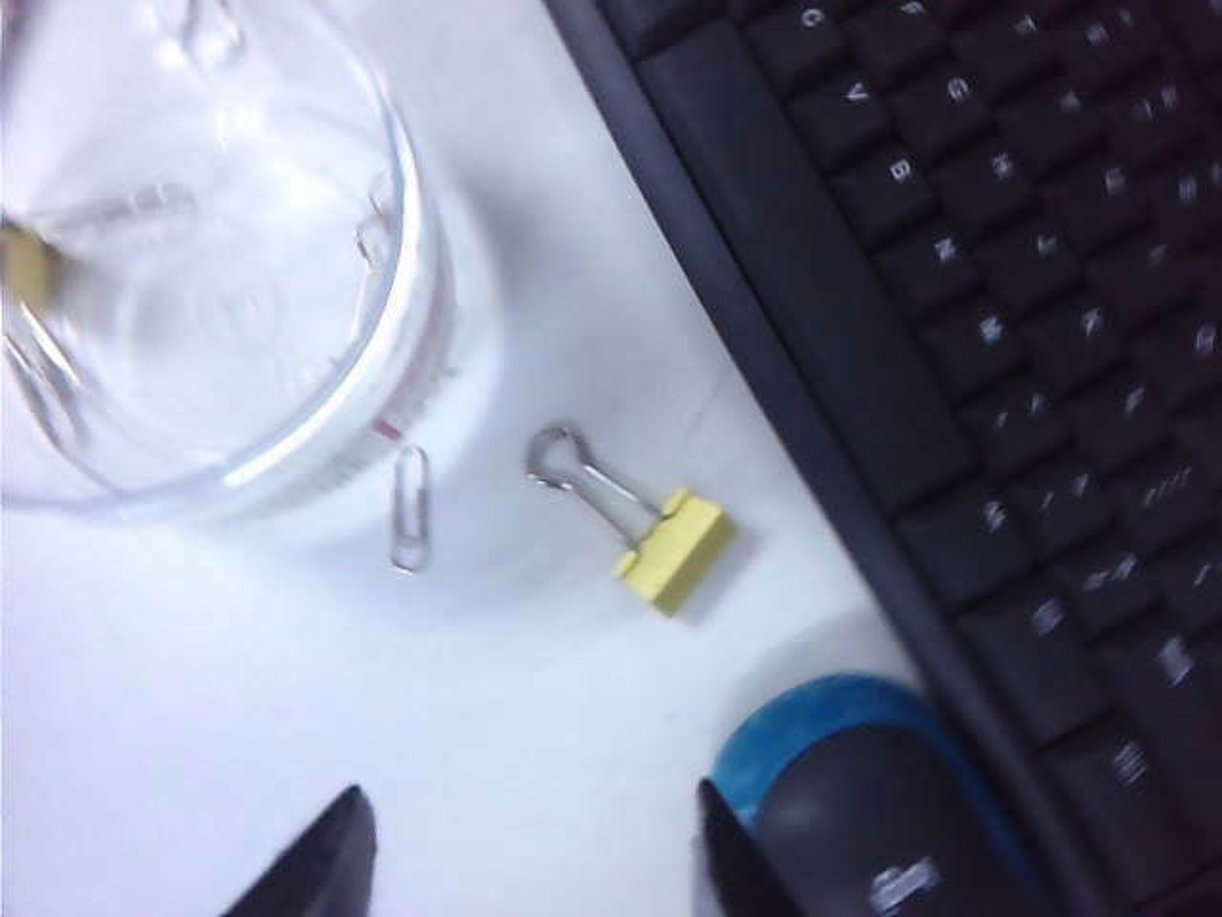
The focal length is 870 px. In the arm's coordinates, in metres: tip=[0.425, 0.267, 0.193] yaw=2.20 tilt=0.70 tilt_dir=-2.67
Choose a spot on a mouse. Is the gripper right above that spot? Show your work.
Mouse: at (846, 807)
Going straight down, the gripper lands at: (527, 683)
Gap right in the picture ≈ 0.062 m
Gap up in the picture ≈ -0.019 m
Picture right, in the arm's axes = (cos(yaw), sin(yaw)) = (cos(2.20), sin(2.20)) = (-0.589, 0.808)
Picture up, in the arm's axes = (-sin(yaw), cos(yaw)) = (-0.808, -0.589)
Move = gap right · picture right + gap up · picture up = 0.062 · (-0.589, 0.808) + (-0.019) · (-0.808, -0.589) = (-0.021, 0.061) m
Target = tip + move = (0.425, 0.267) + (-0.021, 0.061) = (0.404, 0.328) m
Distance to move = √((-0.021)² + 0.061²) = 0.065 m
Lined up (within 0.02 m)? 0.065 ≥ 0.02, so no
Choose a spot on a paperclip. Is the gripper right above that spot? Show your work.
Paperclip: at (409, 511)
Going straight down, the gripper lands at: (527, 683)
Gap right in the picture ≈ -0.027 m
Gap up in the picture ≈ 0.037 m
Picture right, in the arm's axes = (cos(yaw), sin(yaw)) = (cos(2.20), sin(2.20)) = (-0.589, 0.808)
Picture up, in the arm's axes = (-sin(yaw), cos(yaw)) = (-0.808, -0.589)
Move = gap right · picture right + gap up · picture up = -0.027 · (-0.589, 0.808) + 0.037 · (-0.808, -0.589) = (-0.014, -0.044) m
Target = tip + move = (0.425, 0.267) + (-0.014, -0.044) = (0.411, 0.223) m
Distance to move = √((-0.014)² + (-0.044)²) = 0.046 m
Lined up (within 0.02 m)? 0.046 ≥ 0.02, so no
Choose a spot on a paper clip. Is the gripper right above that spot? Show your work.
Paper clip: at (663, 562)
Going straight down, the gripper lands at: (527, 683)
Gap right in the picture ≈ 0.029 m
Gap up in the picture ≈ 0.027 m
Picture right, in the arm's axes = (cos(yaw), sin(yaw)) = (cos(2.20), sin(2.20)) = (-0.589, 0.808)
Picture up, in the arm's axes = (-sin(yaw), cos(yaw)) = (-0.808, -0.589)
Move = gap right · picture right + gap up · picture up = 0.029 · (-0.589, 0.808) + 0.027 · (-0.808, -0.589) = (-0.039, 0.008) m
Target = tip + move = (0.425, 0.267) + (-0.039, 0.008) = (0.386, 0.275) m
Distance to move = √((-0.039)² + 0.008²) = 0.040 m
Lined up (within 0.02 m)? 0.040 ≥ 0.02, so no
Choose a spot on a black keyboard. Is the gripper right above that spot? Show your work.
Black keyboard: at (940, 211)
Going straight down, the gripper lands at: (527, 683)
Gap right in the picture ≈ 0.085 m
Gap up in the picture ≈ 0.103 m
Picture right, in the arm's axes = (cos(yaw), sin(yaw)) = (cos(2.20), sin(2.20)) = (-0.589, 0.808)
Picture up, in the arm's axes = (-sin(yaw), cos(yaw)) = (-0.808, -0.589)
Move = gap right · picture right + gap up · picture up = 0.085 · (-0.589, 0.808) + 0.103 · (-0.808, -0.589) = (-0.133, 0.008) m
Target = tip + move = (0.425, 0.267) + (-0.133, 0.008) = (0.292, 0.275) m
Distance to move = √((-0.133)² + 0.008²) = 0.133 m
Lined up (within 0.02 m)? 0.133 ≥ 0.02, so no
